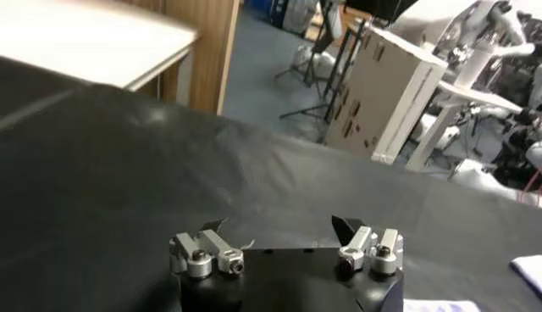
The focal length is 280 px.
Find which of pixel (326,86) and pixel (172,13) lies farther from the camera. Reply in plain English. Pixel (326,86), it's more distant.
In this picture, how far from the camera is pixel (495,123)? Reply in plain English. 393 cm.
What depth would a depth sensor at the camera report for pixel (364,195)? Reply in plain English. Pixel (364,195) sits about 37 cm away.
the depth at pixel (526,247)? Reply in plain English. Roughly 38 cm.
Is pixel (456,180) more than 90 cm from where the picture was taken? yes
